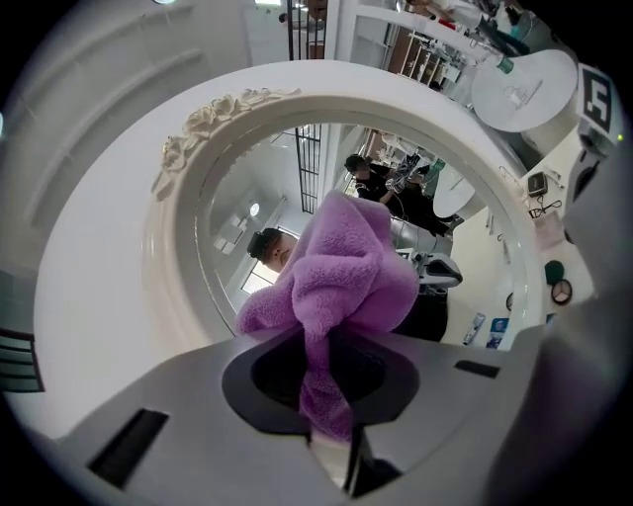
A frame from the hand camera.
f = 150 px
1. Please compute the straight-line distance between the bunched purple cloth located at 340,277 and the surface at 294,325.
Estimated: 4.3 centimeters.
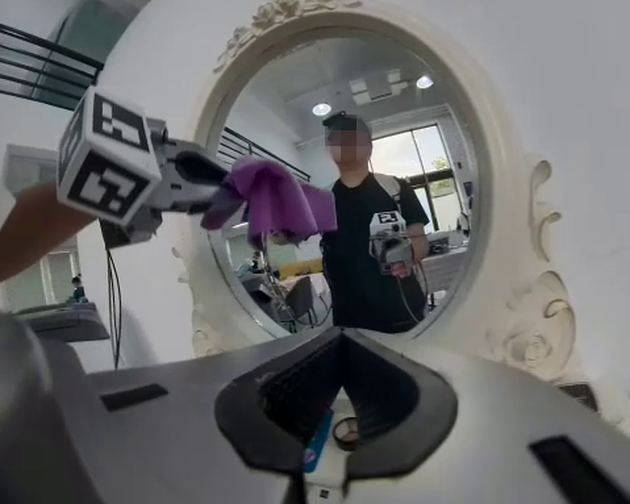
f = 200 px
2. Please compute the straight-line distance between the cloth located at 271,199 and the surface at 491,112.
Estimated: 27.9 centimeters.
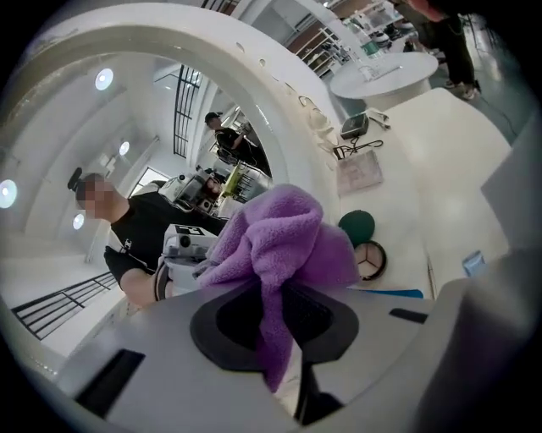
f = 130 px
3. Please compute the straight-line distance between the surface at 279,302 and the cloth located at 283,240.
Estimated: 4.9 centimeters.
